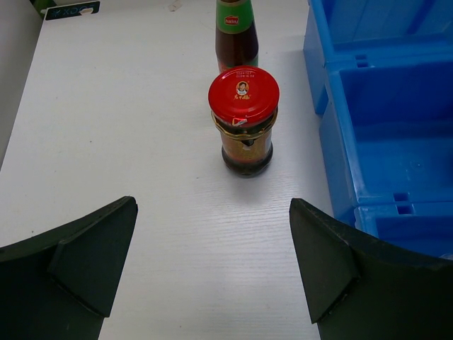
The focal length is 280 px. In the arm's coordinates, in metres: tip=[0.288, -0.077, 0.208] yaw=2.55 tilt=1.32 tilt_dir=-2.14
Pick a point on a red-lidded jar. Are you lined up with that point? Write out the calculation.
Red-lidded jar: pixel (244, 95)
Spot straight below the gripper: (230, 258)
Gap right in the image ≈ 0.021 m
Gap up in the image ≈ 0.123 m
Image right, in the arm's axes = (cos(yaw), sin(yaw)) = (cos(2.55), sin(2.55)) = (-0.830, 0.558)
Image up, in the arm's axes = (-sin(yaw), cos(yaw)) = (-0.558, -0.830)
Move = gap right × image right + gap up × image up = 0.021 × (-0.830, 0.558) + 0.123 × (-0.558, -0.830) = (-0.086, -0.090) m
Target = tip + move = (0.288, -0.077) + (-0.086, -0.090) = (0.202, -0.167) m
Length of the move = √((-0.086)² + (-0.090)²) = 0.124 m
Lined up (within 0.02 m)? 0.124 ≥ 0.02, so no
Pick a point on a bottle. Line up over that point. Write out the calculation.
Bottle: pixel (236, 39)
Spot straight below the gripper: (230, 258)
Gap right in the image ≈ 0.015 m
Gap up in the image ≈ 0.213 m
Image right, in the arm's axes = (cos(yaw), sin(yaw)) = (cos(2.55), sin(2.55)) = (-0.830, 0.558)
Image up, in the arm's axes = (-sin(yaw), cos(yaw)) = (-0.558, -0.830)
Move = gap right × image right + gap up × image up = 0.015 × (-0.830, 0.558) + 0.213 × (-0.558, -0.830) = (-0.131, -0.168) m
Target = tip + move = (0.288, -0.077) + (-0.131, -0.168) = (0.157, -0.245) m
Length of the move = √((-0.131)² + (-0.168)²) = 0.213 m
Already lined up (within 0.02 m)? 0.213 ≥ 0.02, so no
